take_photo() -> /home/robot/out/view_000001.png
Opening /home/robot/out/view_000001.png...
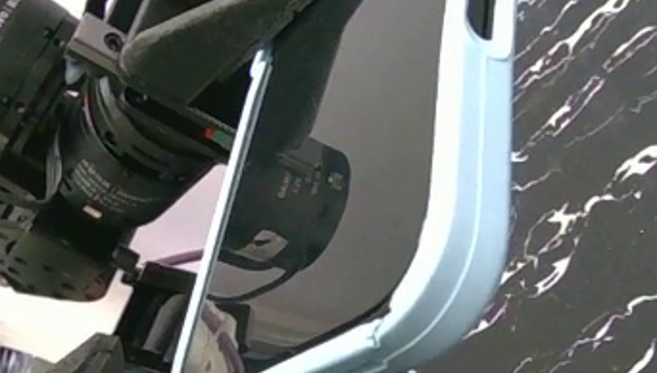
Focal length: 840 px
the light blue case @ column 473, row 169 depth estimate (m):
0.101
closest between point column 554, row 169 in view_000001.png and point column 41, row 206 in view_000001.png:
point column 41, row 206 in view_000001.png
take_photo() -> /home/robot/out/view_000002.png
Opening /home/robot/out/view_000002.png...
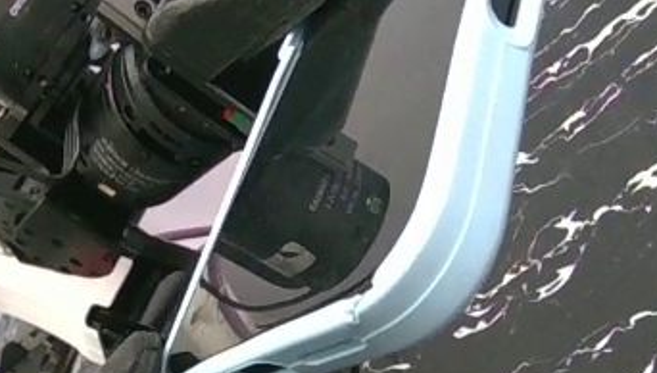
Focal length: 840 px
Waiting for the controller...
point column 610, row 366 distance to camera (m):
0.387
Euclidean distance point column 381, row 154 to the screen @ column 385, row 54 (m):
0.029
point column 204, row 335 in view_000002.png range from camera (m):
0.128
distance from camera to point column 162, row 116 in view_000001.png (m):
0.243
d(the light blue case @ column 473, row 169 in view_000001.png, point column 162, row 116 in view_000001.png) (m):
0.157
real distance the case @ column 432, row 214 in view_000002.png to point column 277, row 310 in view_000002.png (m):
0.029
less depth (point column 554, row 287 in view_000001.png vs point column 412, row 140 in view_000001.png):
point column 412, row 140 in view_000001.png
